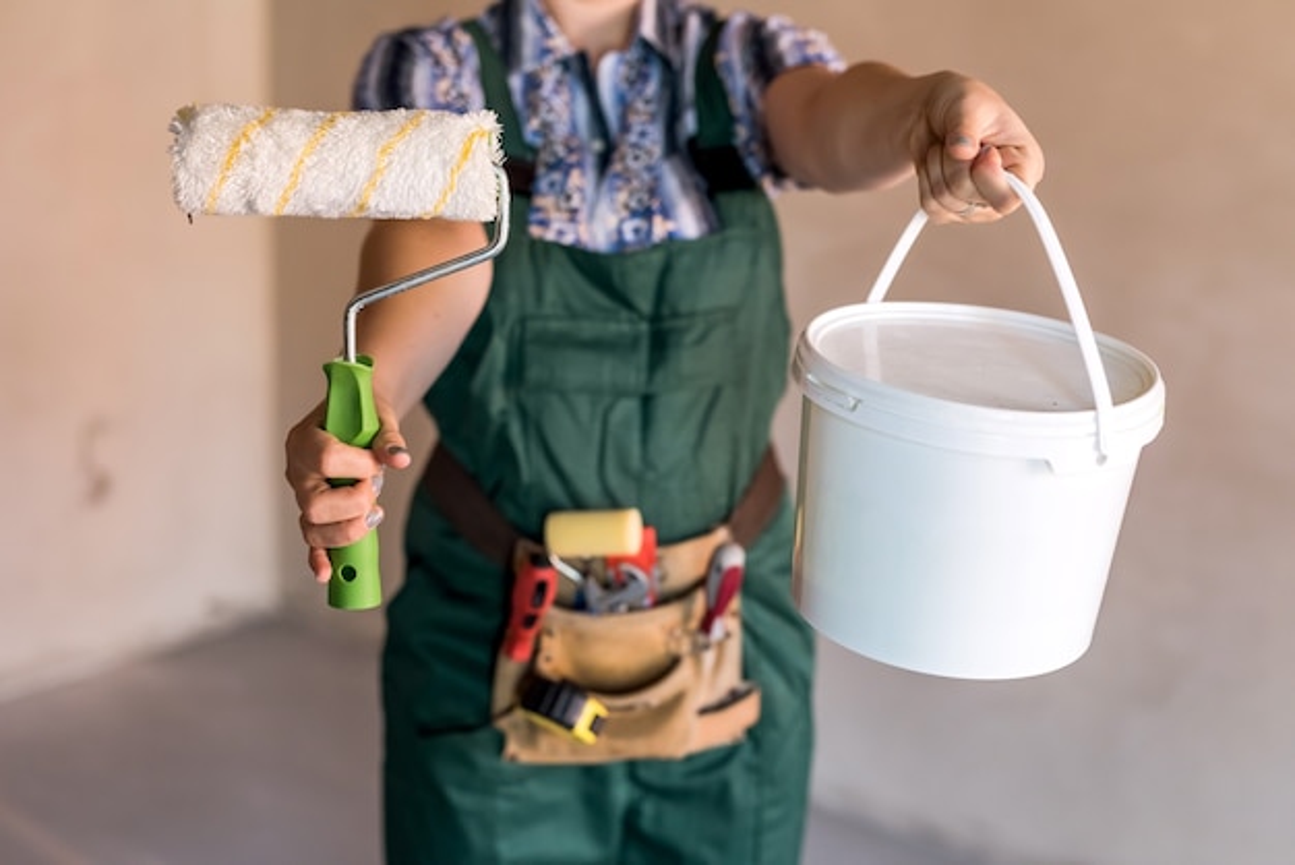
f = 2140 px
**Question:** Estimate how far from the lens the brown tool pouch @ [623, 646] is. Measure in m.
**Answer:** around 1.777 meters

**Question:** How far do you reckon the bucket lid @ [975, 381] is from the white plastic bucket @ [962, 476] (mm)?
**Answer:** around 85 millimeters

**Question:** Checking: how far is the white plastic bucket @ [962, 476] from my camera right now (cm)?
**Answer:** around 130.6 centimeters

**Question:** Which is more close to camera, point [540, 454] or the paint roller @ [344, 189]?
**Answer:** the paint roller @ [344, 189]

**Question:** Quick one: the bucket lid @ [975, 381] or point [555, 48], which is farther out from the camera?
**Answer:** point [555, 48]

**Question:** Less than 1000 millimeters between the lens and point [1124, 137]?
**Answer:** no

